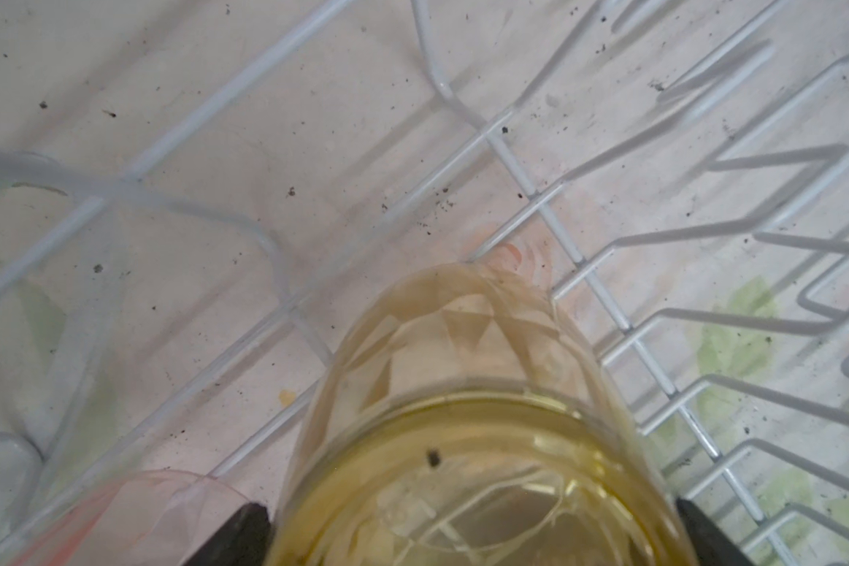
Query: In this image, how far are the gripper's fingertips from the pink tumbler seen at <90, 553>? Use m. Return JSON.
Result: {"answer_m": 0.167}
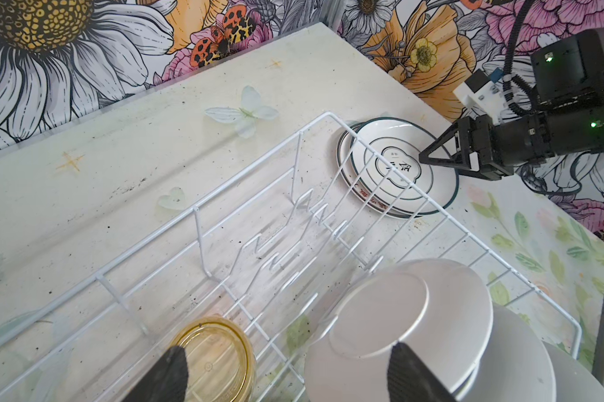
Query: In this image, how far are the gripper's fingertips from the amber tumbler seen at <217, 374>? Use m. Return JSON.
Result: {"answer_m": 0.241}
